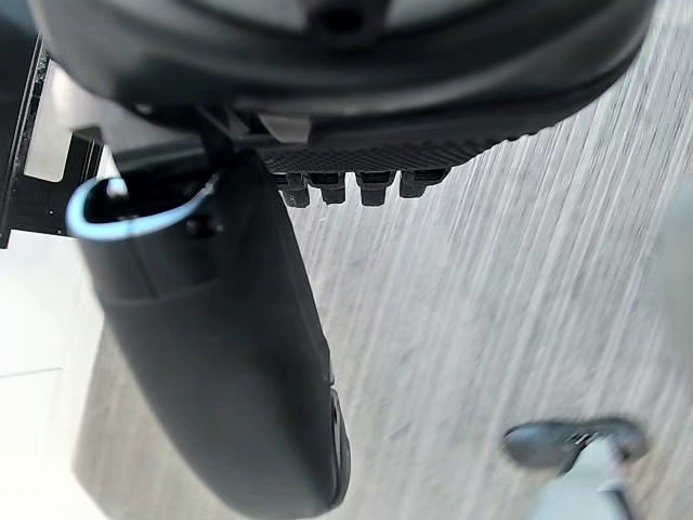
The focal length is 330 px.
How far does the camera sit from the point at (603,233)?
515mm.

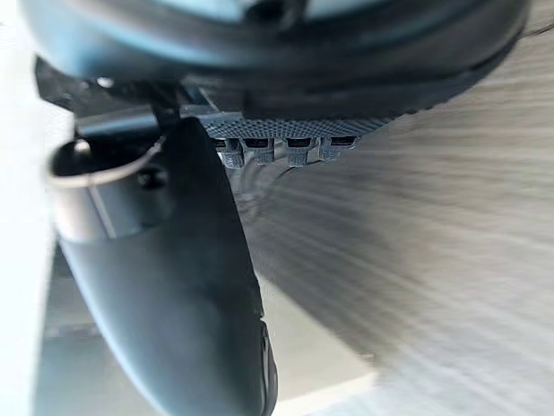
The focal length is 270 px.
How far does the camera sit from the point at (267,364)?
74mm.

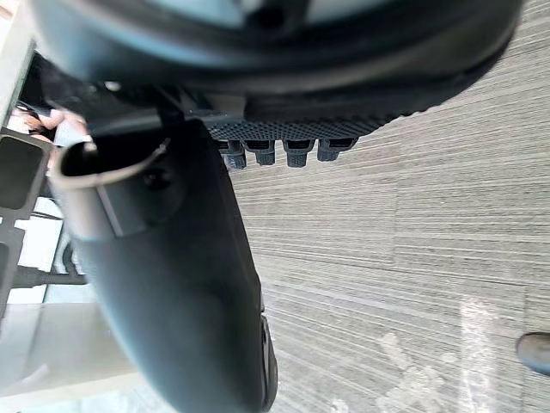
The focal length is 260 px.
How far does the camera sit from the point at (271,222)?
946mm.

